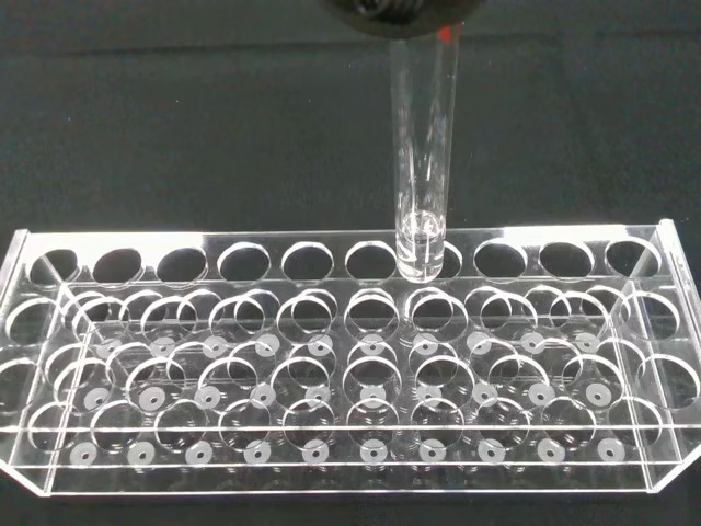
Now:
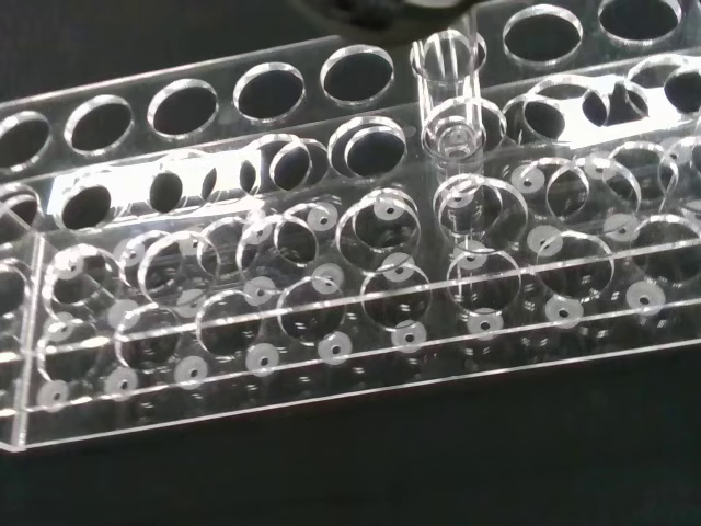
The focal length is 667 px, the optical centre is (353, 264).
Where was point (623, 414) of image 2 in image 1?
out of view
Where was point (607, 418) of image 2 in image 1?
out of view
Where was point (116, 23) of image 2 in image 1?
[151, 164]
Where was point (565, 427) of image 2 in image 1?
out of view
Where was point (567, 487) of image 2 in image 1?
out of view
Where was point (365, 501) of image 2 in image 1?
out of view
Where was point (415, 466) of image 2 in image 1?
out of view
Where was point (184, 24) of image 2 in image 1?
[209, 174]
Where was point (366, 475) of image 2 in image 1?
out of view
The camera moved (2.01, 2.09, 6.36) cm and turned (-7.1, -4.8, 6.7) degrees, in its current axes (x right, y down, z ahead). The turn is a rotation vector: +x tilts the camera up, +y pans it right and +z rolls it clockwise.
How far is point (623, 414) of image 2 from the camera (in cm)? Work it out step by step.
In image 1: out of view, so can't triangulate
Depth: about 19.7 cm
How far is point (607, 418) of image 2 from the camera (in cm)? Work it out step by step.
In image 1: out of view, so can't triangulate
Depth: about 19.7 cm
